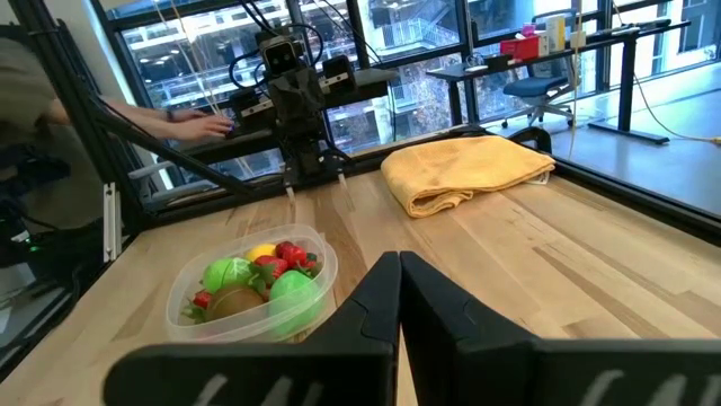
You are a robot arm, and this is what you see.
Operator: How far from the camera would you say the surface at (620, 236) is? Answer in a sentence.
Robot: The distance between the lens and the surface at (620, 236) is 0.38 meters.
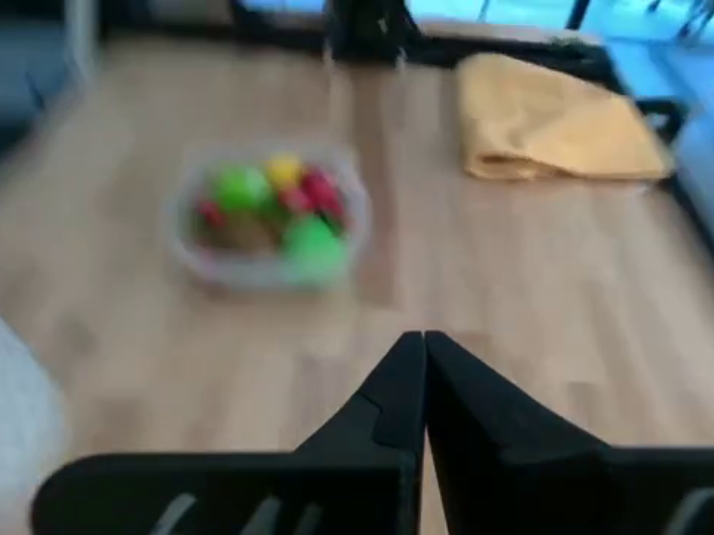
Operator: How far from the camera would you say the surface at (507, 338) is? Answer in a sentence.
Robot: The distance between the lens and the surface at (507, 338) is 0.40 meters.
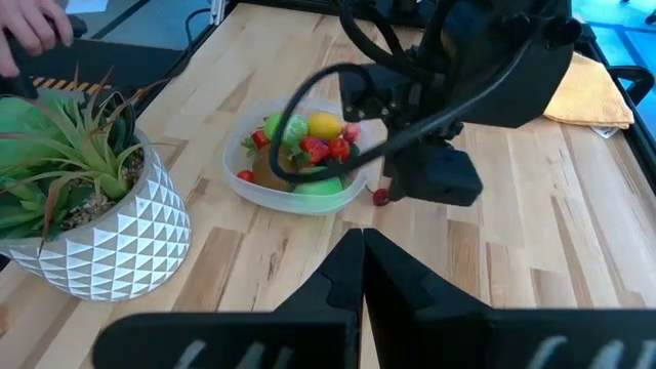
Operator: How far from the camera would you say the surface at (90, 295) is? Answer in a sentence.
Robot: The distance between the lens and the surface at (90, 295) is 0.29 meters.
